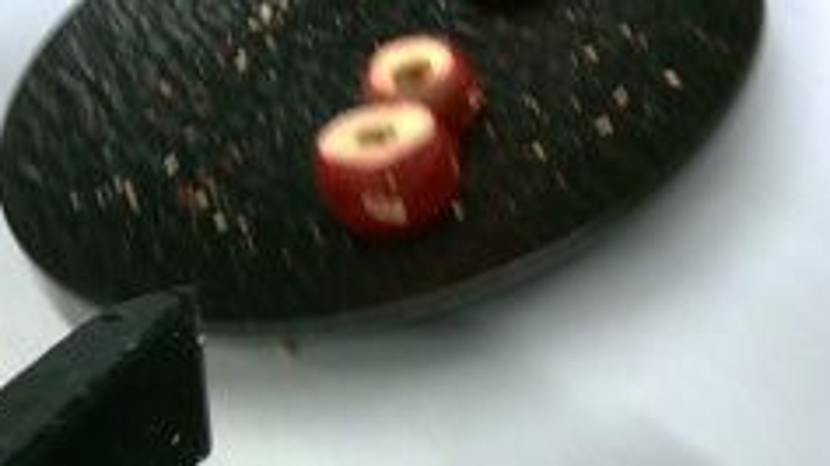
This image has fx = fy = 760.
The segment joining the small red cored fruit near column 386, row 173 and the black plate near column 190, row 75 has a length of 106 mm.
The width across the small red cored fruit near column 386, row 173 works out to 30 mm.
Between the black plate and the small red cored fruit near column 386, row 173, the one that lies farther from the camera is the black plate.
